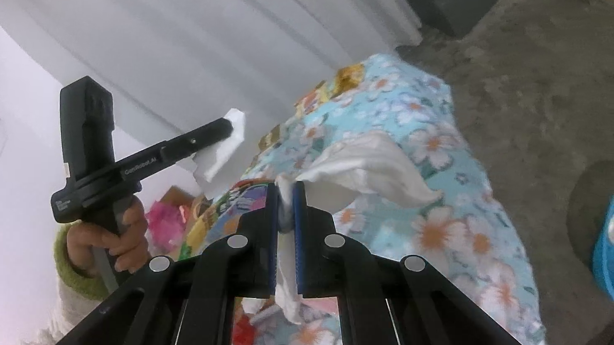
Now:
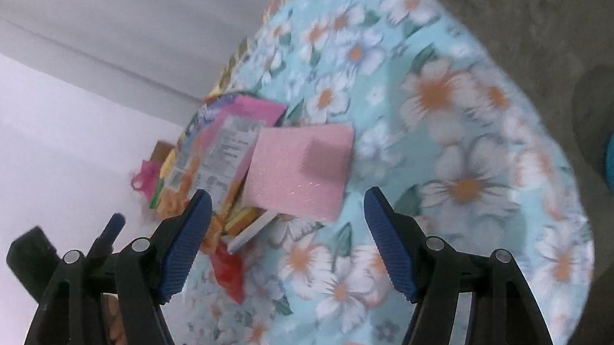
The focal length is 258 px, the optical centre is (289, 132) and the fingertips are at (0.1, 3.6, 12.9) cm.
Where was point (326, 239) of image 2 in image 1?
[332, 326]
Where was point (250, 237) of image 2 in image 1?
[270, 314]
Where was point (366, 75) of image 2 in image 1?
[384, 206]
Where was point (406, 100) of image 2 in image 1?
[412, 236]
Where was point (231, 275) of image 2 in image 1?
[244, 338]
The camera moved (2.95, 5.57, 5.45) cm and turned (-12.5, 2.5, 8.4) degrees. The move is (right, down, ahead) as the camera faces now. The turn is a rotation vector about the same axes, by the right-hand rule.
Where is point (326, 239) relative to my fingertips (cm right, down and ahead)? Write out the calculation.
Match in image 1: (332, 326)
Lens distortion: too large to triangulate
Estimated depth ≈ 18.6 cm
Right of the camera ≈ 2.8 cm
Down from the camera ≈ 8.3 cm
Offset = (right, down, depth) − fingertips = (2.8, 8.3, 18.6) − (0.1, 3.6, 12.9) = (2.7, 4.7, 5.7) cm
Between the fingers? no
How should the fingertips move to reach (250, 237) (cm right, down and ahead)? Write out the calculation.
Match in image 1: (270, 314)
Lens distortion: too large to triangulate
Estimated depth ≈ 23.9 cm
Right of the camera ≈ -3.8 cm
Down from the camera ≈ 10.4 cm
Offset = (right, down, depth) − fingertips = (-3.8, 10.4, 23.9) − (0.1, 3.6, 12.9) = (-3.9, 6.8, 11.0) cm
Between the fingers? no
